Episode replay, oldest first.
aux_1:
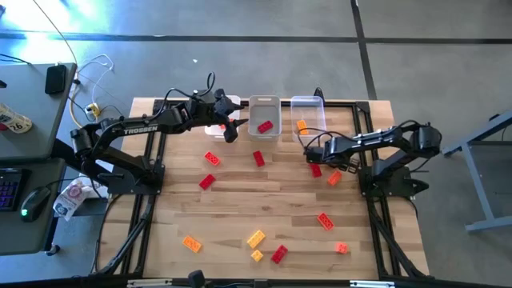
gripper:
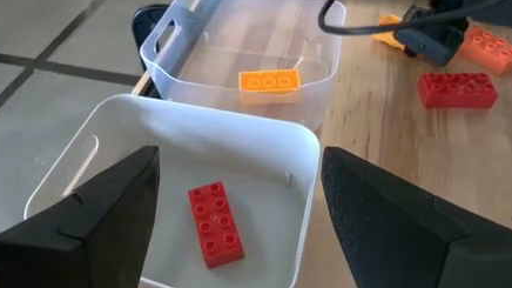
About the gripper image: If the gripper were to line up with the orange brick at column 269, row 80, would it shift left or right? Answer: Right.
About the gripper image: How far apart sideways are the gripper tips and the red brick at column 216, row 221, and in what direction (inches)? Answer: 0.3 inches left.
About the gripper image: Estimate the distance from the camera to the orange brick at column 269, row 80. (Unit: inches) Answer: About 15.9 inches.
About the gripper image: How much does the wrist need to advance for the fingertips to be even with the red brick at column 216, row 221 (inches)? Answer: About 6.1 inches.
